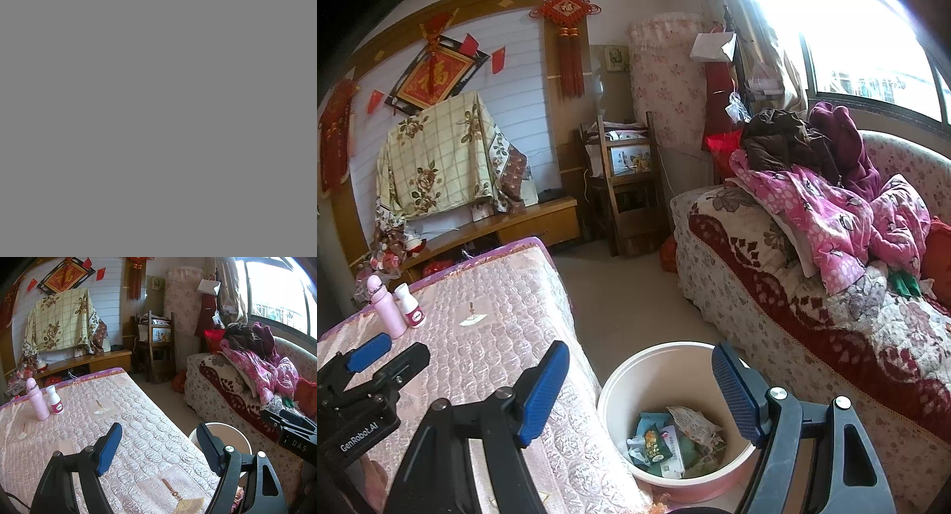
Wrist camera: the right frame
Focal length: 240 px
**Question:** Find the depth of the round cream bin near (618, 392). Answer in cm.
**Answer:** 39.8 centimetres

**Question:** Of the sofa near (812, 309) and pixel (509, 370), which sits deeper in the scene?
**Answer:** the sofa near (812, 309)

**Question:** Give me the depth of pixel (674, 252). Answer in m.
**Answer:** 1.313 metres

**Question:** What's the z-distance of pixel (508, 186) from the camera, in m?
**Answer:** 1.335 metres

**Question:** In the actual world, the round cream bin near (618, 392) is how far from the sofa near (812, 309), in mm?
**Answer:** 445 millimetres

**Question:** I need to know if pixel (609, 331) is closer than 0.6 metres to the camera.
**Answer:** no

